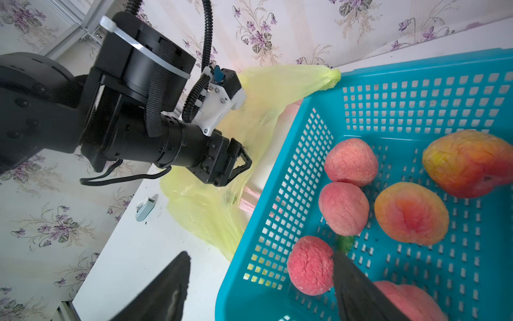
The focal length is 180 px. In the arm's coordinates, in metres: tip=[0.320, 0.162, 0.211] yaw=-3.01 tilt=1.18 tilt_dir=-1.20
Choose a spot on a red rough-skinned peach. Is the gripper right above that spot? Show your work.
Red rough-skinned peach: pixel (311, 266)
Spot straight below the gripper: (331, 288)
Error right in the picture ~ -0.014 m
Error up in the picture ~ 0.019 m
Picture right, in the arm's axes = (cos(yaw), sin(yaw)) = (cos(-3.01), sin(-3.01)) = (-0.991, -0.131)
Picture up, in the arm's axes = (-sin(yaw), cos(yaw)) = (0.131, -0.991)
Move = error right * picture right + error up * picture up = -0.014 * (-0.991, -0.131) + 0.019 * (0.131, -0.991) = (0.016, -0.017) m
Target = tip + move = (0.320, 0.162) + (0.016, -0.017) = (0.336, 0.145) m
Distance to move = sqrt(0.016**2 + (-0.017)**2) = 0.023 m
Lined up (within 0.02 m)? 0.023 >= 0.02, so no
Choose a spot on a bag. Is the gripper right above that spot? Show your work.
Bag: pixel (333, 76)
Spot straight below the gripper: (331, 288)
Error right in the picture ~ 0.074 m
Error up in the picture ~ 0.224 m
Picture right, in the arm's axes = (cos(yaw), sin(yaw)) = (cos(-3.01), sin(-3.01)) = (-0.991, -0.131)
Picture up, in the arm's axes = (-sin(yaw), cos(yaw)) = (0.131, -0.991)
Move = error right * picture right + error up * picture up = 0.074 * (-0.991, -0.131) + 0.224 * (0.131, -0.991) = (-0.044, -0.232) m
Target = tip + move = (0.320, 0.162) + (-0.044, -0.232) = (0.276, -0.070) m
Distance to move = sqrt((-0.044)**2 + (-0.232)**2) = 0.236 m
Lined up (within 0.02 m)? 0.236 >= 0.02, so no
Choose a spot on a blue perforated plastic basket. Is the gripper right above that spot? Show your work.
Blue perforated plastic basket: pixel (416, 96)
Spot straight below the gripper: (331, 288)
Error right in the picture ~ 0.163 m
Error up in the picture ~ 0.195 m
Picture right, in the arm's axes = (cos(yaw), sin(yaw)) = (cos(-3.01), sin(-3.01)) = (-0.991, -0.131)
Picture up, in the arm's axes = (-sin(yaw), cos(yaw)) = (0.131, -0.991)
Move = error right * picture right + error up * picture up = 0.163 * (-0.991, -0.131) + 0.195 * (0.131, -0.991) = (-0.136, -0.215) m
Target = tip + move = (0.320, 0.162) + (-0.136, -0.215) = (0.184, -0.053) m
Distance to move = sqrt((-0.136)**2 + (-0.215)**2) = 0.254 m
Lined up (within 0.02 m)? 0.254 >= 0.02, so no
